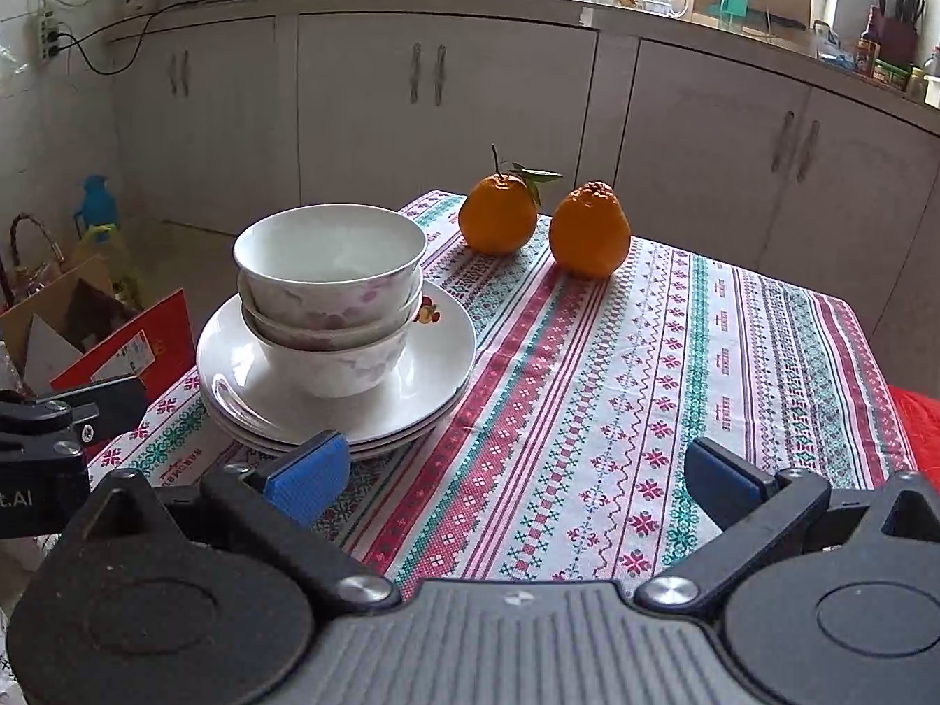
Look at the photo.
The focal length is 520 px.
Which way should the plain white ceramic bowl @ (320, 266) slide to reach the nearer side edge of the photo, right or left? left
Would the horizontal pixel coordinate of the centre be larger than that of the plain white ceramic bowl @ (320, 266)? yes
